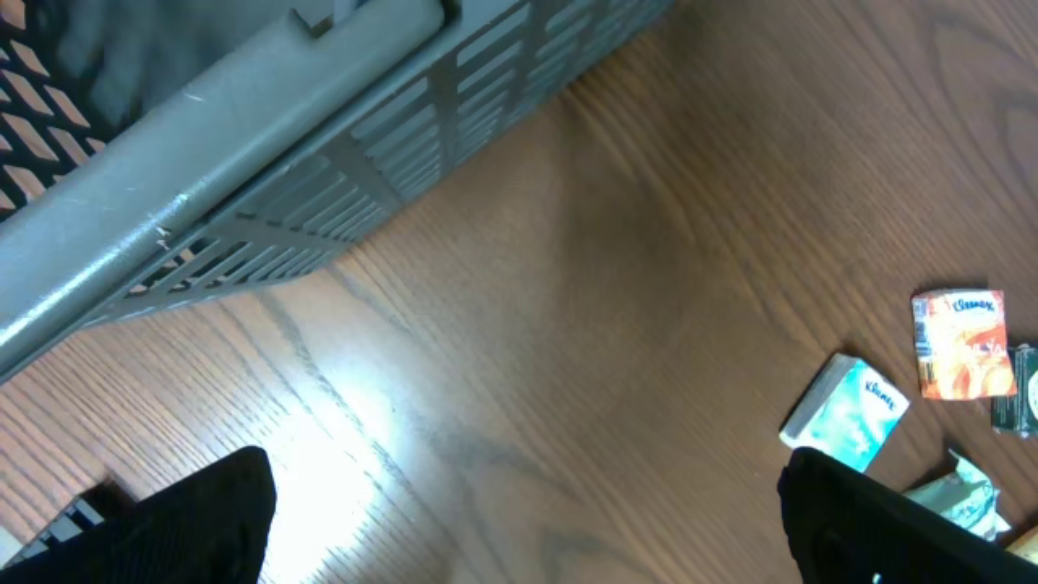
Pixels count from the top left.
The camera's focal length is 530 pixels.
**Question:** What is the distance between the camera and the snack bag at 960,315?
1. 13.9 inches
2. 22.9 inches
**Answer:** 1. 13.9 inches

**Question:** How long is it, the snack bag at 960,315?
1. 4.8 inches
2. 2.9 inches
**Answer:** 2. 2.9 inches

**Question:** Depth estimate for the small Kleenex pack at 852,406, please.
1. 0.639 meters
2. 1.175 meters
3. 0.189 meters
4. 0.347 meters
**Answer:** 4. 0.347 meters

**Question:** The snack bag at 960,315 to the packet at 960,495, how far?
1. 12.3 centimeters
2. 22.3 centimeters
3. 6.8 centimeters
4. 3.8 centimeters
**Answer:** 1. 12.3 centimeters

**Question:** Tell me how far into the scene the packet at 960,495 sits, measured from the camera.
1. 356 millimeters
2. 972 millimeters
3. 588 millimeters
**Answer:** 1. 356 millimeters

